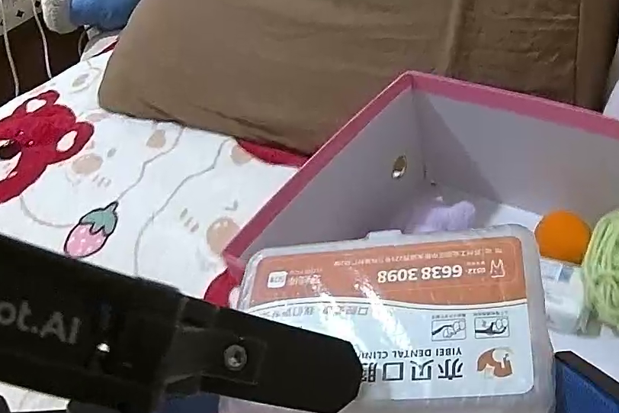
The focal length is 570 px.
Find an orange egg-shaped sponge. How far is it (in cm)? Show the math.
Location: (562, 235)
Edges: (557, 260), (567, 210)
Span in pixels = sqrt((567 - 557)^2 + (260 - 210)^2) = 51 px
True span ≈ 3.5 cm
Distance from the camera = focal length * true span / span in pixels = 570 * 3.5 / 51 = 39.1 cm
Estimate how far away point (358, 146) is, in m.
0.39
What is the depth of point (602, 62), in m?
0.40
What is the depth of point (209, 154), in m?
0.57
